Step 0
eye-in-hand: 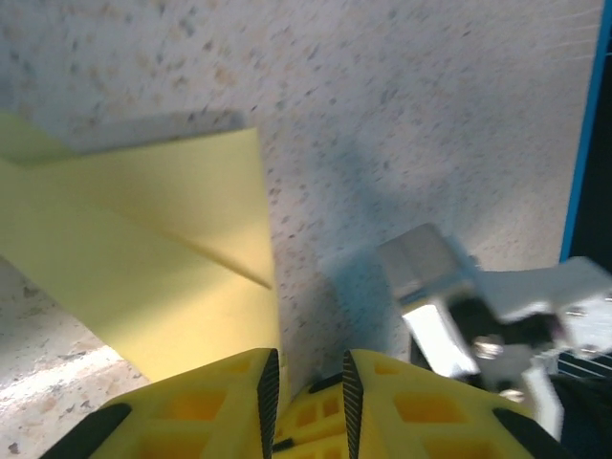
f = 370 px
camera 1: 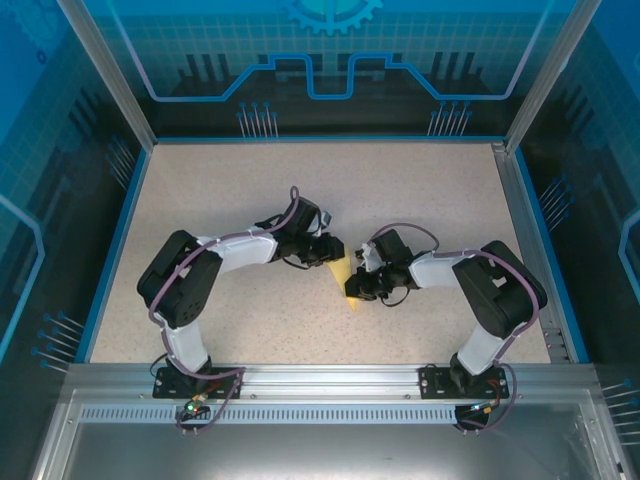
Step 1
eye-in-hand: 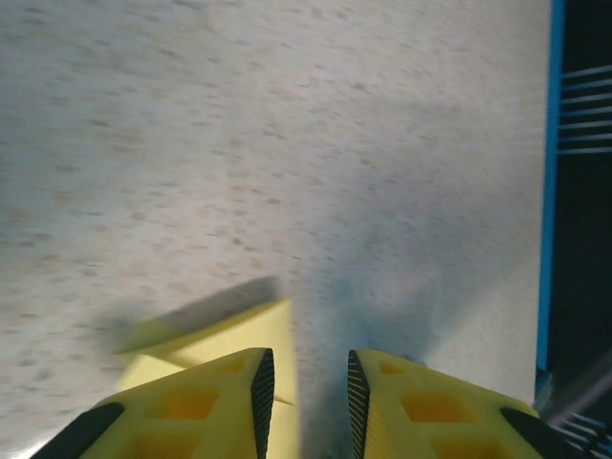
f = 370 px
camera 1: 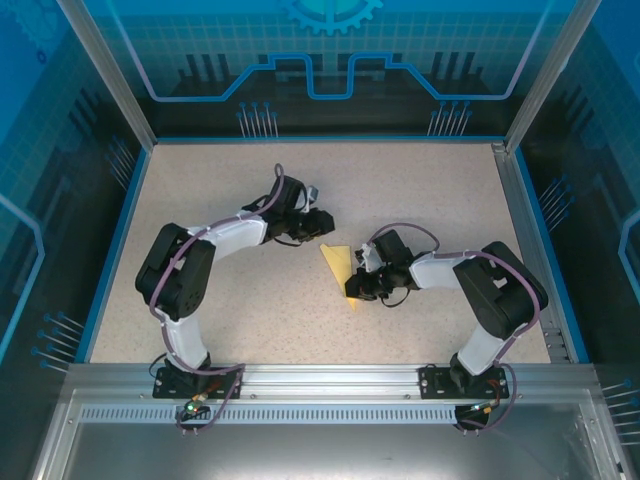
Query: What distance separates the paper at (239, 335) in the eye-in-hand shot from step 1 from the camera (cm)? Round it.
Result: 17 cm.
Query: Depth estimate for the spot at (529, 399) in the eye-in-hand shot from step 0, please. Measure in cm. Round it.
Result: 11 cm.
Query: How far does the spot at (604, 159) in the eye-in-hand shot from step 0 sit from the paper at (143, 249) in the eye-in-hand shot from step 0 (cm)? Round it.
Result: 61 cm.
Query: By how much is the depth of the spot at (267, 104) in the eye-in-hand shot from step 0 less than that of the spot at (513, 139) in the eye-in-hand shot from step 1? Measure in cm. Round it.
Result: 28 cm.
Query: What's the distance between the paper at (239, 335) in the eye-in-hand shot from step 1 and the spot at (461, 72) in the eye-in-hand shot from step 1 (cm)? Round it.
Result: 28 cm.
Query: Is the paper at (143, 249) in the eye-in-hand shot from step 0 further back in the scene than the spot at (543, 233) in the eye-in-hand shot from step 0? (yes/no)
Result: No.
